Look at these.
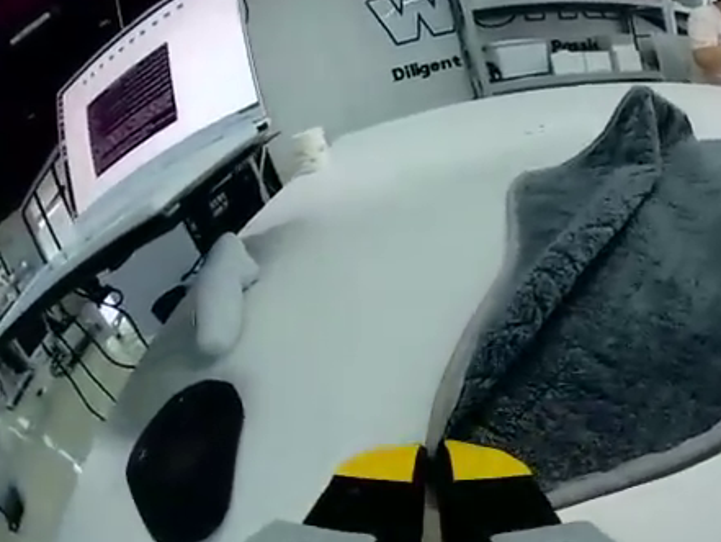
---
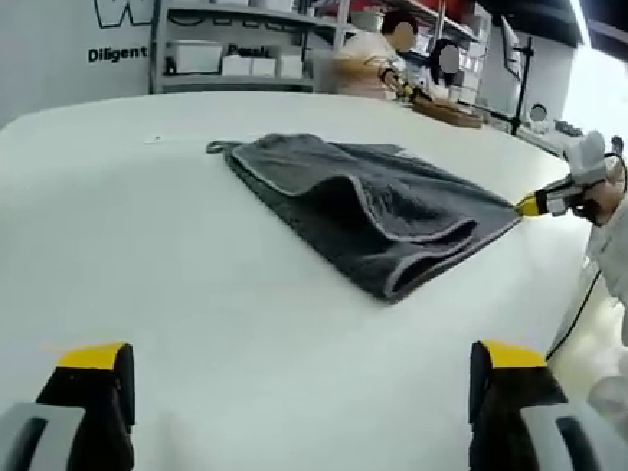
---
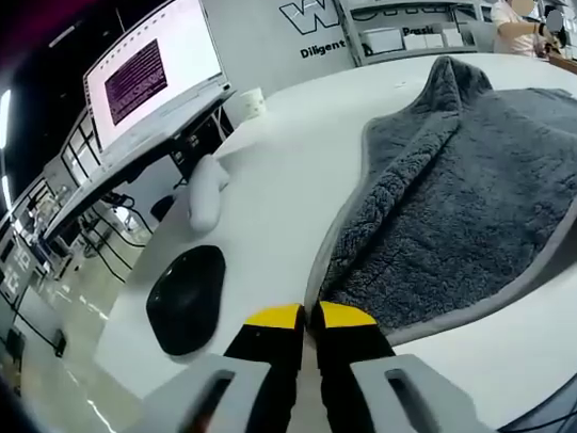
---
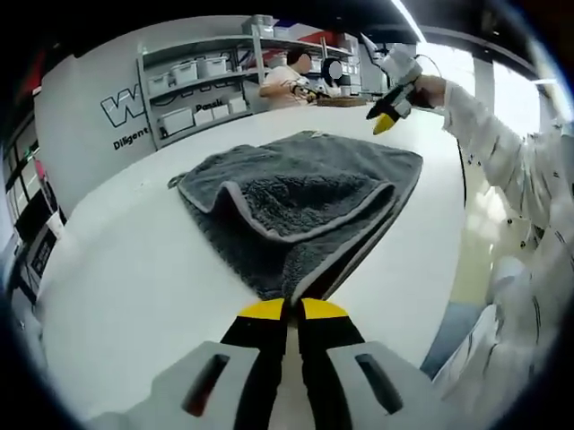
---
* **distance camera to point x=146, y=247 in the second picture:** 0.234m
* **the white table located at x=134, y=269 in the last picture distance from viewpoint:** 0.163m
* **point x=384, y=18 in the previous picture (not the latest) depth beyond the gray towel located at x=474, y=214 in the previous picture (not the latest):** 1.804m
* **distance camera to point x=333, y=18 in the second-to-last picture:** 2.051m
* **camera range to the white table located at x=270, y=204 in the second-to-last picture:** 0.242m
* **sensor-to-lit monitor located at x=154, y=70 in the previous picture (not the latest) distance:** 0.305m
